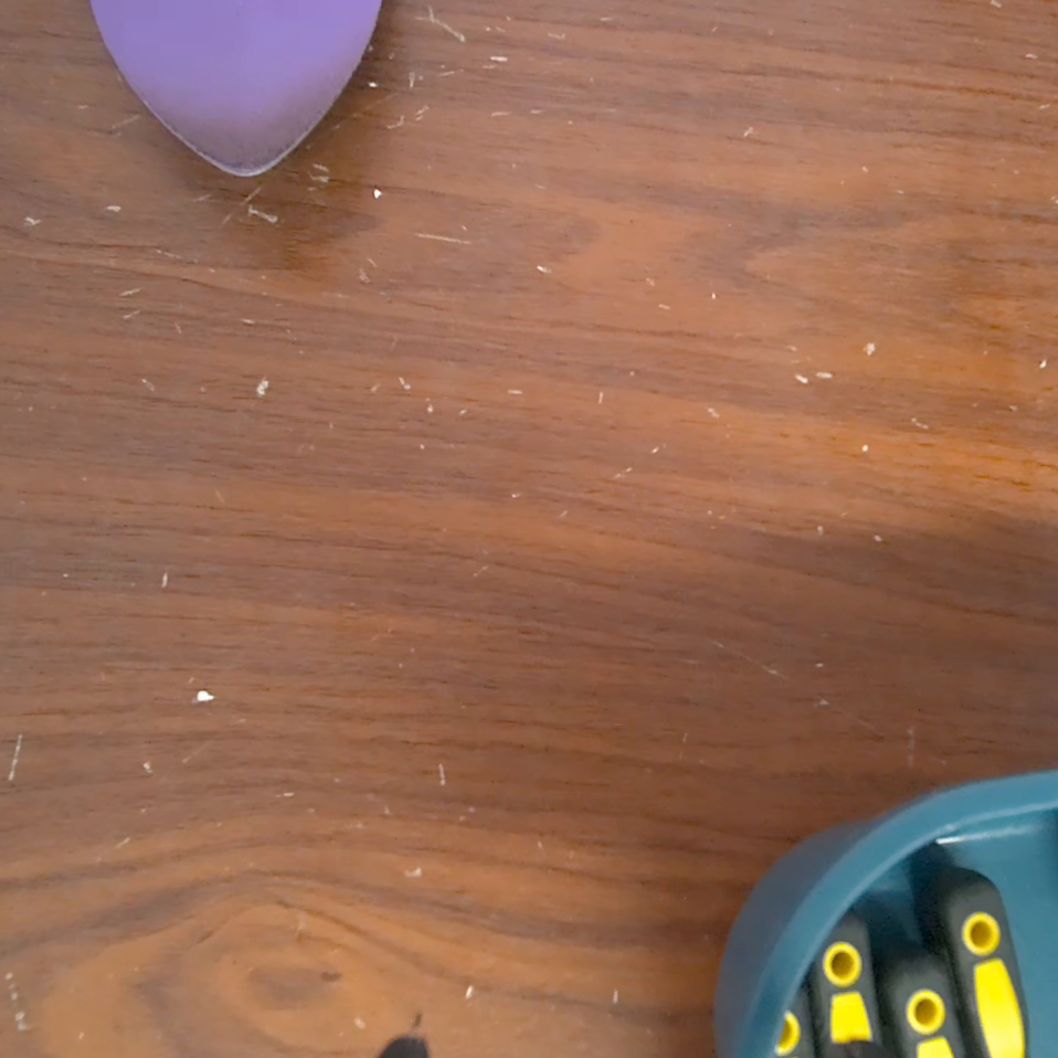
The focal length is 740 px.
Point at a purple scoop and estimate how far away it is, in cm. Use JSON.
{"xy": [232, 3], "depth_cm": 18.3}
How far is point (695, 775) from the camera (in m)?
0.18
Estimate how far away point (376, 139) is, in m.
0.19
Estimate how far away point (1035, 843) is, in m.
0.18
